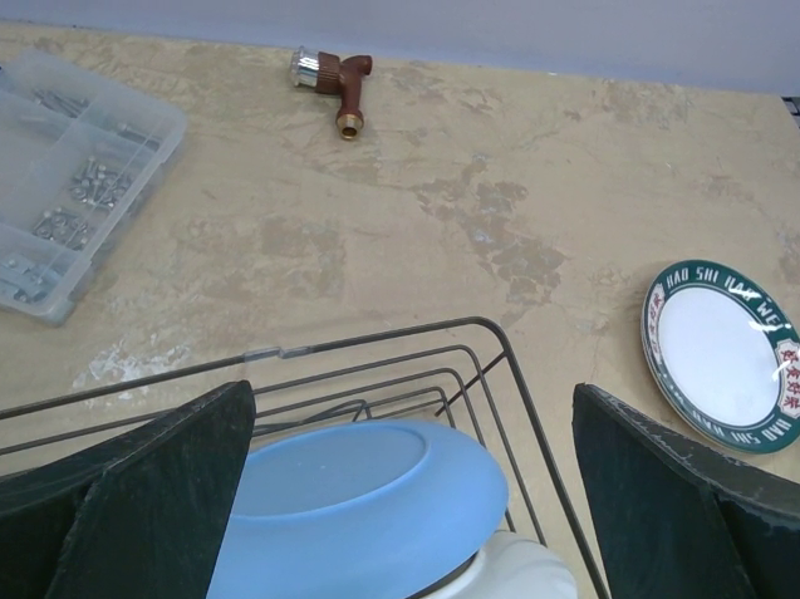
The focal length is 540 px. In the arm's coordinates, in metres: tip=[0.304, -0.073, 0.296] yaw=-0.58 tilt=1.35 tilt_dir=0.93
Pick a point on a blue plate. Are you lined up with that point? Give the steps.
Blue plate: pixel (373, 496)
Where the gripper would land, going straight down: (344, 482)
Offset right in the image ≈ 0.012 m
Offset up in the image ≈ -0.008 m
Image right, in the arm's axes = (cos(yaw), sin(yaw)) = (cos(-0.58), sin(-0.58)) = (0.836, -0.548)
Image up, in the arm's axes = (-sin(yaw), cos(yaw)) = (0.548, 0.836)
Move = offset right · image right + offset up · image up = 0.012 · (0.836, -0.548) + (-0.008) · (0.548, 0.836) = (0.006, -0.013) m
Goal = tip + move = (0.304, -0.073) + (0.006, -0.013) = (0.310, -0.086) m
Length of the move = √(0.006² + (-0.013)²) = 0.014 m
Lined up (within 0.02 m)? 0.014 < 0.02, so yes
